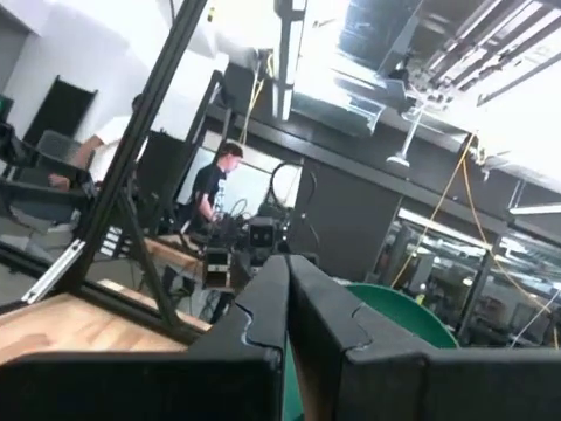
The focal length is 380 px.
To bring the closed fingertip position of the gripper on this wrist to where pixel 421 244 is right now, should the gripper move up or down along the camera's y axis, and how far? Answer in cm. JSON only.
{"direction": "down", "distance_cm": 35.2}

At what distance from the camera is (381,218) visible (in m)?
4.28

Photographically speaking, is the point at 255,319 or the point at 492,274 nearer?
the point at 255,319

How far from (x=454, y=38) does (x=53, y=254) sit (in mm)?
2912

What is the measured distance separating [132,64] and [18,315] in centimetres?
365.2

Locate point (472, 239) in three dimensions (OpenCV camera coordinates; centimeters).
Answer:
(203.9, 30.4, 416.4)

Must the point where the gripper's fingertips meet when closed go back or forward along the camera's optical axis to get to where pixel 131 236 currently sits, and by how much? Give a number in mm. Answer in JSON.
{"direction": "forward", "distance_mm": 642}

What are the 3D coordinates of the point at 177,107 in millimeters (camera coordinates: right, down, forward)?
(-1059, -1055, 3839)

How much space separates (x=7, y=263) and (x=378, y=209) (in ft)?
12.79

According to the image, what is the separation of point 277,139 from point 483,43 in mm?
2187

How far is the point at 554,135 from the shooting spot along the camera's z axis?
335.5 cm

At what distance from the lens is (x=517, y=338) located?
12.873ft

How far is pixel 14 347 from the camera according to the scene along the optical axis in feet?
1.58

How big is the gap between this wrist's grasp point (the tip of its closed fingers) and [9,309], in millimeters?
648

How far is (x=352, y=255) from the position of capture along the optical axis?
4.27m

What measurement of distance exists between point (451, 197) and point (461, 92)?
1.23m

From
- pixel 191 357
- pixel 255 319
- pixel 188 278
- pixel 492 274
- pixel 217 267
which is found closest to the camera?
pixel 191 357

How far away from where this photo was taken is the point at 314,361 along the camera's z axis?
7.7cm

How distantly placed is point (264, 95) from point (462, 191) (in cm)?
240.9

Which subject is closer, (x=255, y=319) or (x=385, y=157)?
(x=255, y=319)

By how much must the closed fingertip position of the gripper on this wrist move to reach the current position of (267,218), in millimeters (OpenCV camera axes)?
(-29, -5, 545)

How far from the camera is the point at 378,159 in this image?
13.972ft

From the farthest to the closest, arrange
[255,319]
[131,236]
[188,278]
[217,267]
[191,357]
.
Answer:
[188,278] > [131,236] > [217,267] > [255,319] > [191,357]

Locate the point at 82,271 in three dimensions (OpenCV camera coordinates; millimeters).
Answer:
(-397, 123, 743)

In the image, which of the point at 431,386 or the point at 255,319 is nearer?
the point at 431,386

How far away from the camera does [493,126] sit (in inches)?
143.26

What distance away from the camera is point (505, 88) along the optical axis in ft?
10.14
